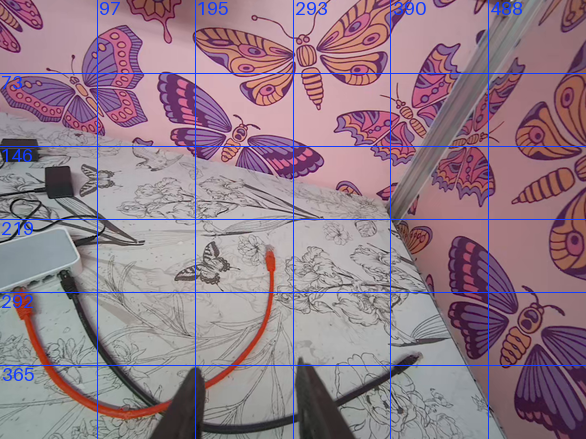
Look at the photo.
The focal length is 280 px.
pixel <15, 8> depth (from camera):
17 inches.
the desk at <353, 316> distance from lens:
16 inches.
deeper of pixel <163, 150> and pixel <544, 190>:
Pixel <163, 150>.
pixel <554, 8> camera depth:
18 inches.
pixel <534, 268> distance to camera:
16 inches.
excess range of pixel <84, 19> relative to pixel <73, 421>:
10 inches.
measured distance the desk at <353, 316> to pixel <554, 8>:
20 inches.
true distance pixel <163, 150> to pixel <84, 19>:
10 inches.
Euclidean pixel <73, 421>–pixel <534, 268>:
21 inches.
